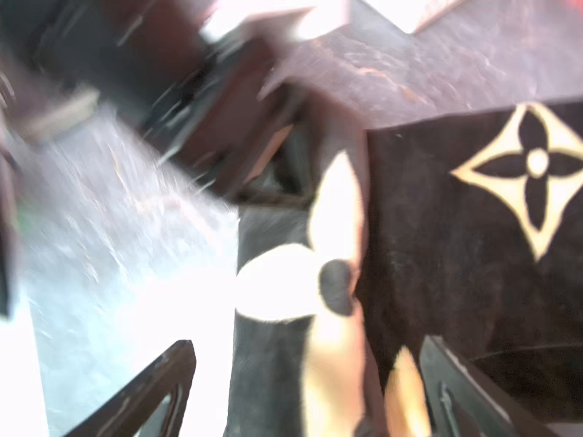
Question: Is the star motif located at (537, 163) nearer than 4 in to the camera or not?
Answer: no

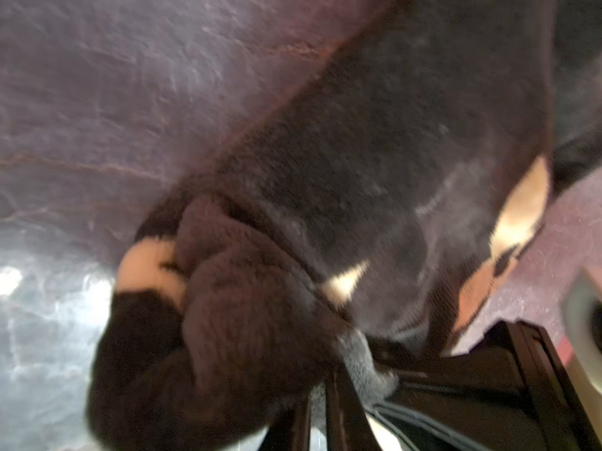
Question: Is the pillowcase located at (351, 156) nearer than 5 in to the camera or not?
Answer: yes

